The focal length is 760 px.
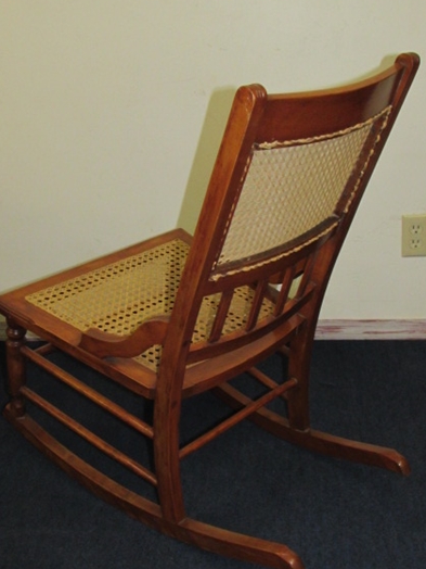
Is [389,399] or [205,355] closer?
[205,355]

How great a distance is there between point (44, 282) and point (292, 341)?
1.60ft

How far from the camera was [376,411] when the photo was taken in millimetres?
1681

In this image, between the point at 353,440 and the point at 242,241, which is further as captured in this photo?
the point at 353,440

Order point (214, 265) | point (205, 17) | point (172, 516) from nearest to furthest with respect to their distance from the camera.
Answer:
point (214, 265), point (172, 516), point (205, 17)

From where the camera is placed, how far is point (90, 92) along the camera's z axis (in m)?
1.67

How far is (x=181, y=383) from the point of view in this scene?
115cm

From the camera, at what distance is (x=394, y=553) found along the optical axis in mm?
1345

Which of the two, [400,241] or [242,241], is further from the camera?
[400,241]

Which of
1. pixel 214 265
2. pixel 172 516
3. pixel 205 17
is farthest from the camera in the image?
pixel 205 17

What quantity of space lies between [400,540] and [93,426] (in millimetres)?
686

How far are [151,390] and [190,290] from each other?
245 millimetres

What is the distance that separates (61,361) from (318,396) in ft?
2.09

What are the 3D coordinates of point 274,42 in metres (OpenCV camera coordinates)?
(0.13, -0.51, 1.60)

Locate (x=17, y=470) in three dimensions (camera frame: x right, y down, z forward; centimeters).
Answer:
(-40, 38, 155)

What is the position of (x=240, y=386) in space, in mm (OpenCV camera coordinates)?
(64, 239, 1785)

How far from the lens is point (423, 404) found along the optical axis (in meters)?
1.69

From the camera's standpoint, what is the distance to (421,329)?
191 cm

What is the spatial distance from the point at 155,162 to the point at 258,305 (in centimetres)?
69

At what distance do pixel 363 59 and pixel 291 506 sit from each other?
0.94m

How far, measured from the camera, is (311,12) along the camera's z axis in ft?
5.15

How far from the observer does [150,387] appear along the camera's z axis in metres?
1.19

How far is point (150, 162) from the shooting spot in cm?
175
